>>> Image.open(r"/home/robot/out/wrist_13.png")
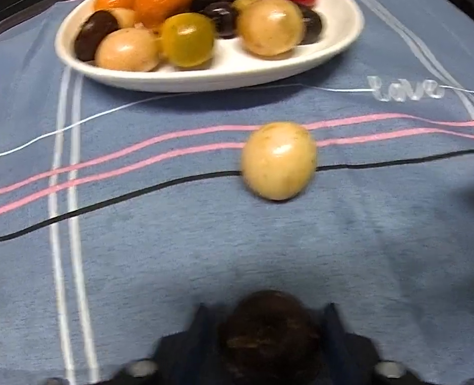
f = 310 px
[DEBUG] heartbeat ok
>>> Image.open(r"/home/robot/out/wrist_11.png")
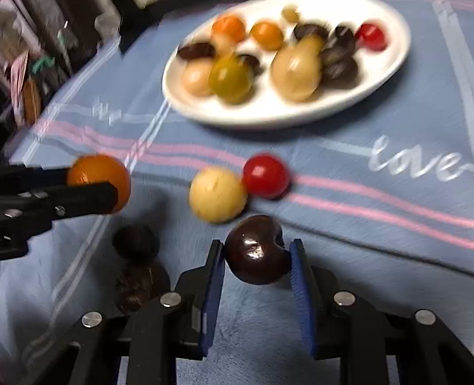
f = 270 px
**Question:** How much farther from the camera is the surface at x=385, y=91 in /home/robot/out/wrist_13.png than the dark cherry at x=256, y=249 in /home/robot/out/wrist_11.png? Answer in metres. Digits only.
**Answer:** 0.094

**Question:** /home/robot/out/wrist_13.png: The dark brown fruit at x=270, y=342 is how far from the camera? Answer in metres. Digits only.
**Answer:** 0.102

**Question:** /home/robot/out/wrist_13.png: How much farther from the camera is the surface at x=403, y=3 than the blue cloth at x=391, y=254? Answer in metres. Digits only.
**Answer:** 0.151

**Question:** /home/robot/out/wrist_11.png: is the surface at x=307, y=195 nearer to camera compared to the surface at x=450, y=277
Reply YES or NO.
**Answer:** NO

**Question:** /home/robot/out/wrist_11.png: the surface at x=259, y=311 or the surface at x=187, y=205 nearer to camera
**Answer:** surface at x=259, y=311

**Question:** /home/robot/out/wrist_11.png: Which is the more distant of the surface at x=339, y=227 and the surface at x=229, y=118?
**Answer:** surface at x=229, y=118

